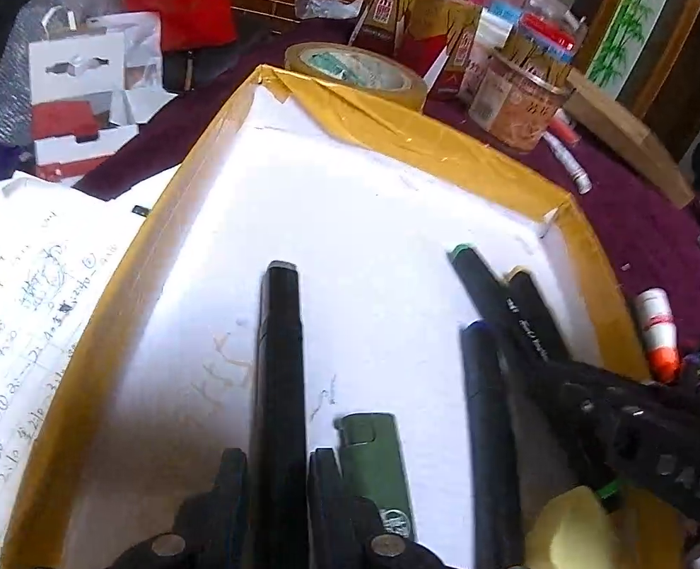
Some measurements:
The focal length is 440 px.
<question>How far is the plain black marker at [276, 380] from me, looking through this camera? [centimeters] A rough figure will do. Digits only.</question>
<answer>13</answer>
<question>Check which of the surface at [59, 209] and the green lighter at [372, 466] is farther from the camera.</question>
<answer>surface at [59, 209]</answer>
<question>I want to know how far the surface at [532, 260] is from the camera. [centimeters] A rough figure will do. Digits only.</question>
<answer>27</answer>
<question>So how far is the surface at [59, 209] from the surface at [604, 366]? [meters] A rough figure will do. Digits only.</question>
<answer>0.29</answer>
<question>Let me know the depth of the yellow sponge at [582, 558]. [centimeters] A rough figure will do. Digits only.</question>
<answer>12</answer>
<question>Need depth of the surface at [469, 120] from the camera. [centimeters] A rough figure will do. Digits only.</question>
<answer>41</answer>
